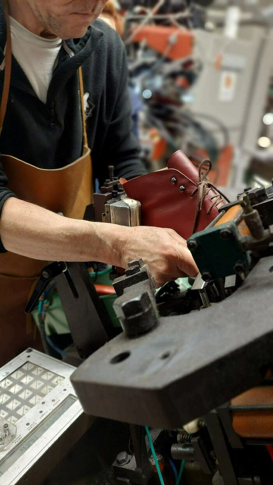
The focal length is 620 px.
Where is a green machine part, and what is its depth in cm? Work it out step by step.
Pixel: (219, 251)
Edge pixels: (189, 237), (249, 265)
Span in pixels = √((249 - 189)² + (265 - 237)²) = 66 px
Physical span ≈ 10.2 cm
Depth = focal length · physical span / span in pixels = 620 · 10.2 / 66 = 95.8 cm
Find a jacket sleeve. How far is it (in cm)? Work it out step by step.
Pixel: (122, 128)
Edge pixels: (115, 32), (125, 178)
Span in pixels = √((125 - 115)² + (178 - 32)²) = 146 px
Physical span ≈ 39.1 cm
Depth = focal length · physical span / span in pixels = 620 · 39.1 / 146 = 166.0 cm
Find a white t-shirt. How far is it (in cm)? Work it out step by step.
Pixel: (34, 57)
Edge pixels: (11, 17), (46, 100)
Span in pixels = √((46 - 11)² + (100 - 17)²) = 90 px
Physical span ≈ 19.6 cm
Depth = focal length · physical span / span in pixels = 620 · 19.6 / 90 = 135.0 cm
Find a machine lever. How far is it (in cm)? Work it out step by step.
Pixel: (47, 279)
Edge pixels: (25, 308), (67, 265)
Span in pixels = √((67 - 25)² + (308 - 265)²) = 60 px
Physical span ≈ 12.9 cm
Depth = focal length · physical span / span in pixels = 620 · 12.9 / 60 = 133.3 cm
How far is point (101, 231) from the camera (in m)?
1.209
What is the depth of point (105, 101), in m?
1.600
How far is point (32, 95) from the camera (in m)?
1.358
